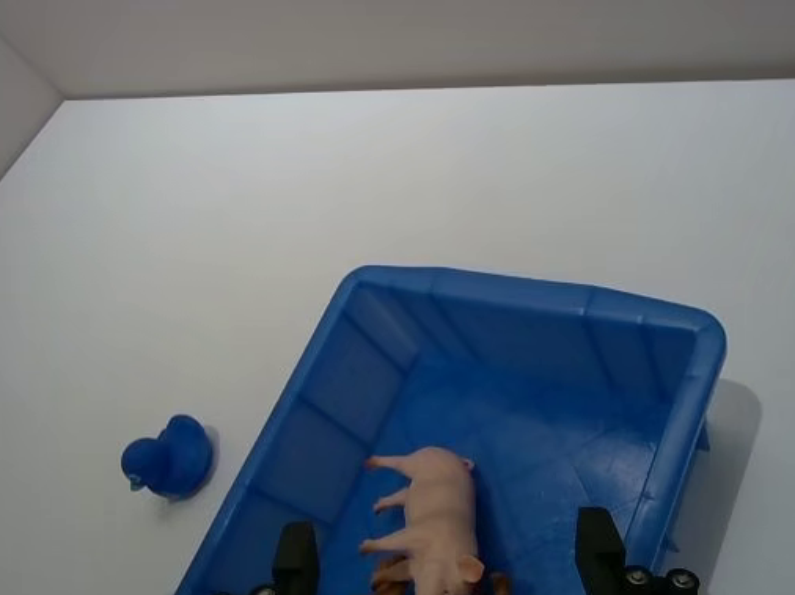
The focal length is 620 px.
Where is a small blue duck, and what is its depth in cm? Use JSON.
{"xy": [168, 459], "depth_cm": 36.9}
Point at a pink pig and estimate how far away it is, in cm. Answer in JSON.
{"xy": [434, 526], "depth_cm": 25.2}
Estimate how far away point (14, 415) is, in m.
0.520
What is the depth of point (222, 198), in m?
0.536
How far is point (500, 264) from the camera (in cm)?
36.9
